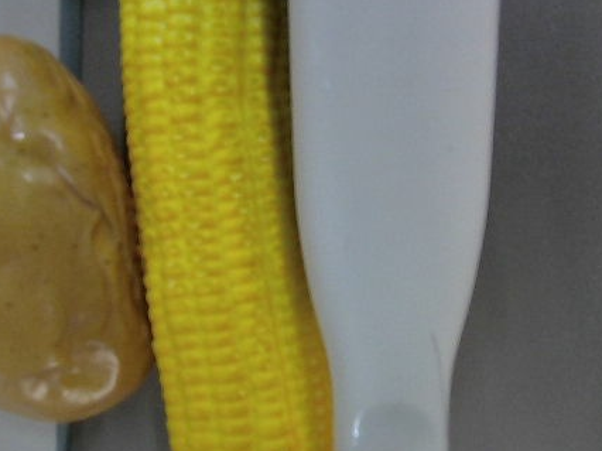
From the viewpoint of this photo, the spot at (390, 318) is 4.8 inches away.
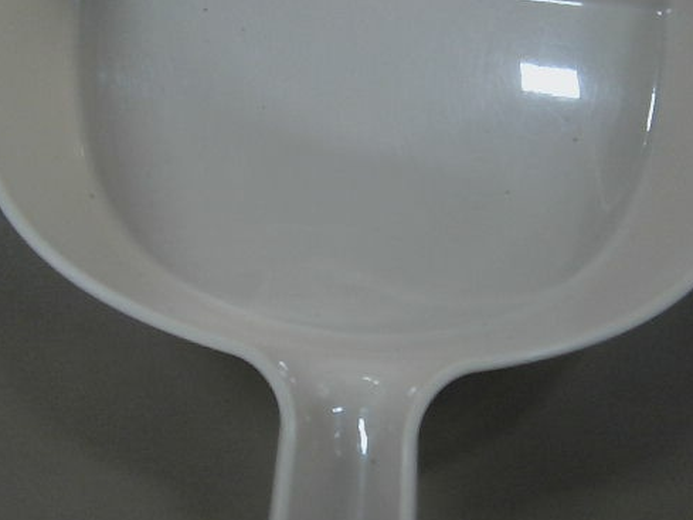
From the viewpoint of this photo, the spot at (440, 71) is 8.9 inches away.
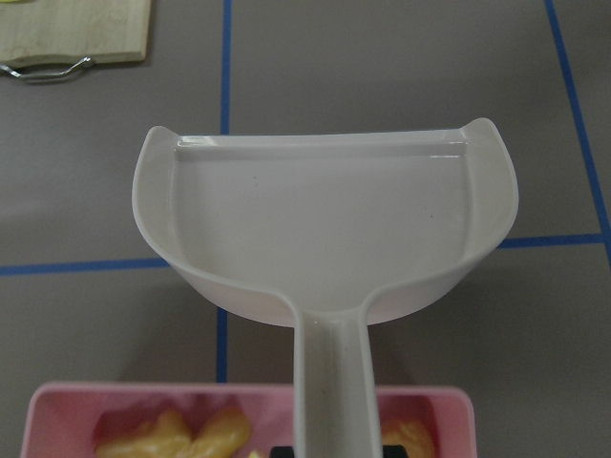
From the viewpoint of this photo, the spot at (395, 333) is 14.1 inches away.
